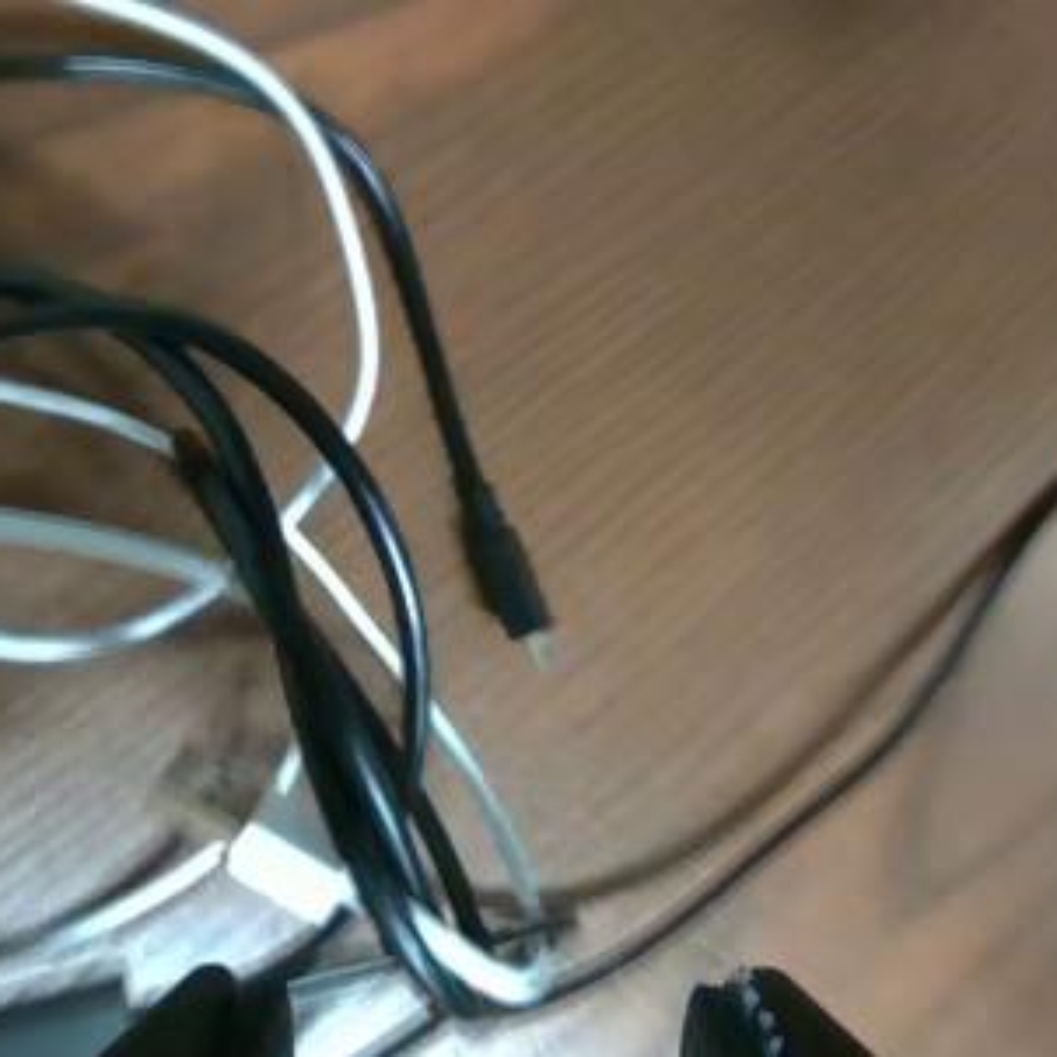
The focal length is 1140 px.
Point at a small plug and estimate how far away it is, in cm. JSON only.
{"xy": [502, 572], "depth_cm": 22.3}
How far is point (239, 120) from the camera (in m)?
0.200
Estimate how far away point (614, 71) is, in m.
0.234
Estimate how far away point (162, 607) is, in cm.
19.8
